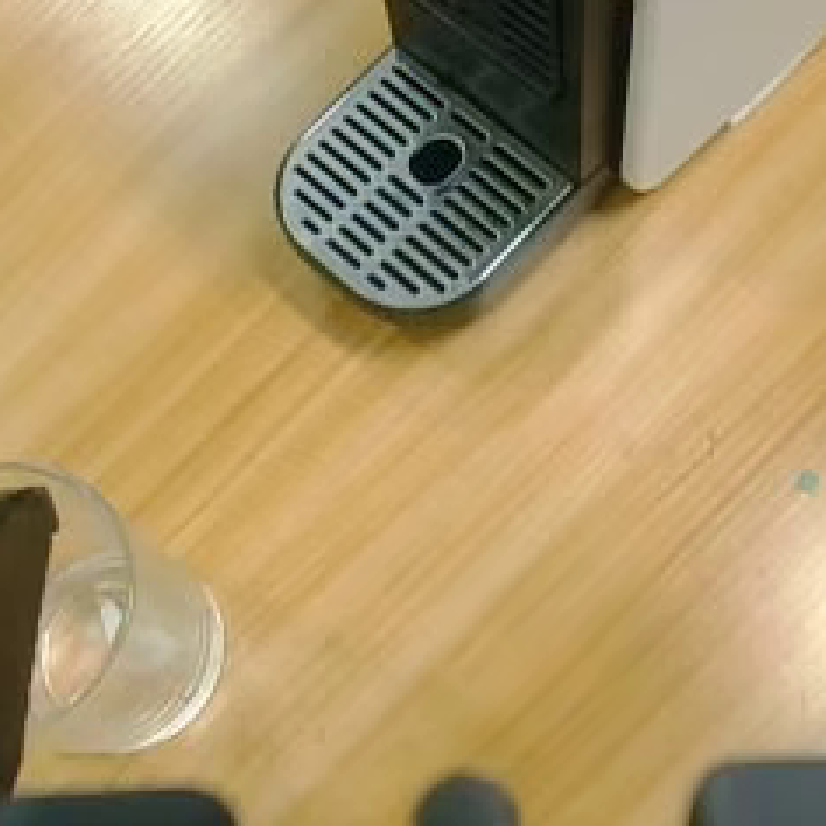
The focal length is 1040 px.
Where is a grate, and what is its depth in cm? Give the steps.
Location: (411, 197)
Edge pixels: (345, 280), (481, 111)
Size in pixels = sqrt((481 - 345)**2 + (280 - 111)**2) = 217 px
True size ~ 7.3 cm
Depth = focal length * true size / size in pixels = 1040 * 7.3 / 217 = 35.0 cm
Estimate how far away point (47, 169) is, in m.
0.39
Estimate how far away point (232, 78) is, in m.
0.39
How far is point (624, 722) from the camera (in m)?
0.32
